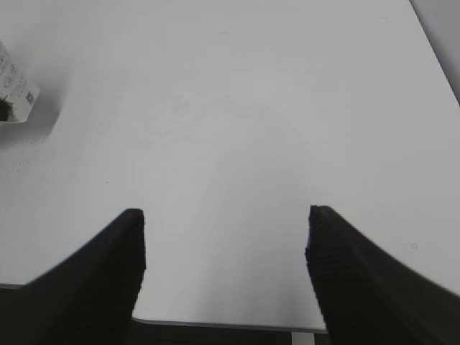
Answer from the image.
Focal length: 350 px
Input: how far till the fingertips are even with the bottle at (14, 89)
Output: roughly 11 in
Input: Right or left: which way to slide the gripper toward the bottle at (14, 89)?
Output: left
